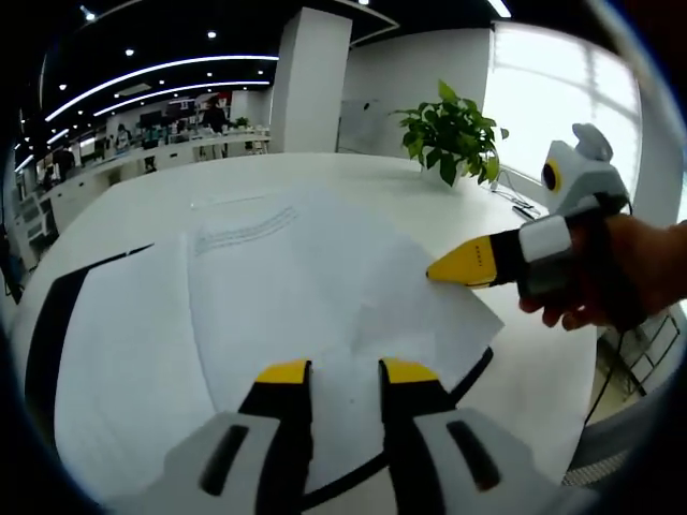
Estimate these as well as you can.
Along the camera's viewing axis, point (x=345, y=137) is 326.4 cm out.
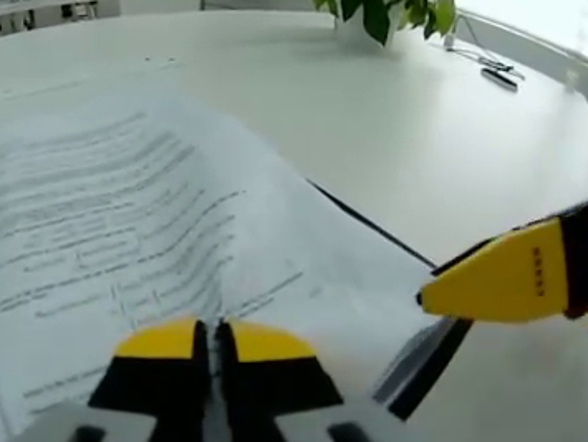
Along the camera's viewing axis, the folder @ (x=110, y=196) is 17.0 cm out.
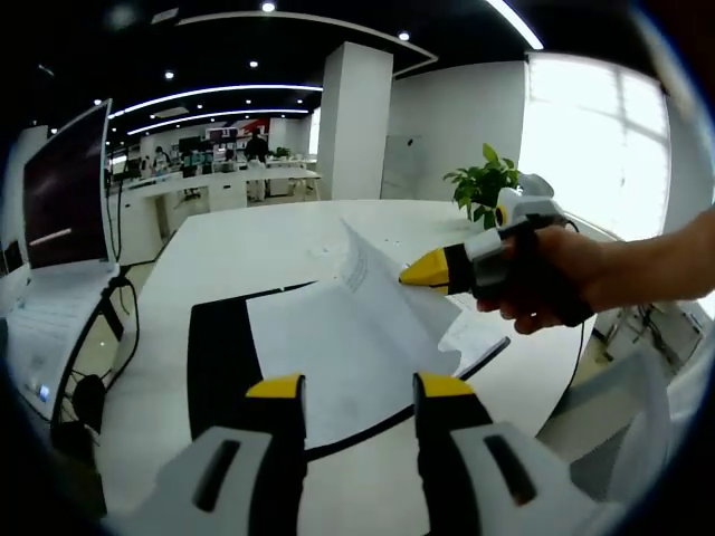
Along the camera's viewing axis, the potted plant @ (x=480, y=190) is 81.8 cm out.
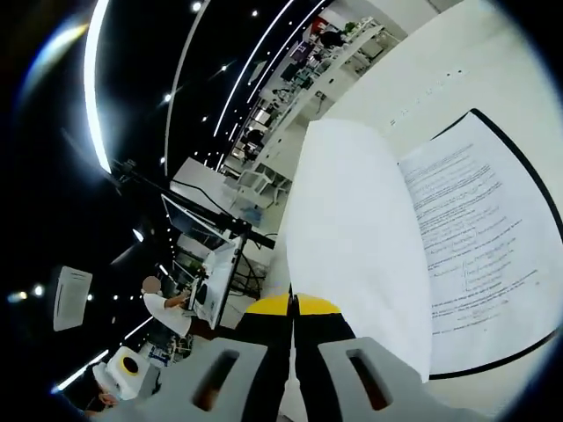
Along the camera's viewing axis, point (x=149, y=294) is 159.7 cm out.
